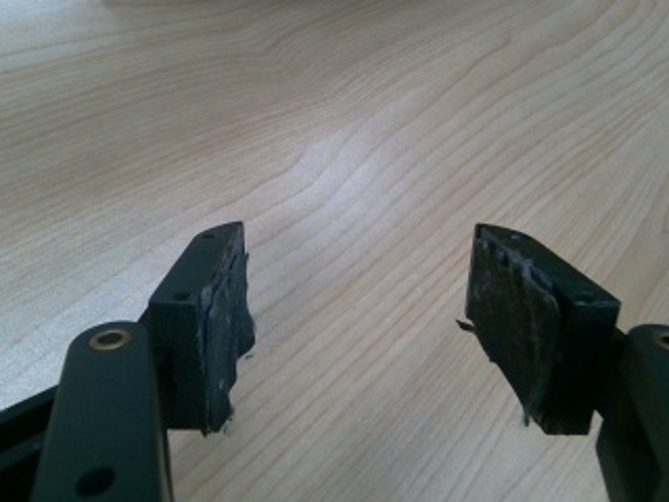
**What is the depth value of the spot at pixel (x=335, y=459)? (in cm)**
13.5 cm.

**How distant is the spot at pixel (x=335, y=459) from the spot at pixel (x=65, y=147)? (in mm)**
131 mm.

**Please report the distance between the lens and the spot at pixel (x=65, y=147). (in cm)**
14.5 cm.

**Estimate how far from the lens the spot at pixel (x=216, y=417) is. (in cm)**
7.9 cm.

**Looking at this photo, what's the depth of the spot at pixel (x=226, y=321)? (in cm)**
8.7 cm.

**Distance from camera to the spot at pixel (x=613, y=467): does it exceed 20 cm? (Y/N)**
N.

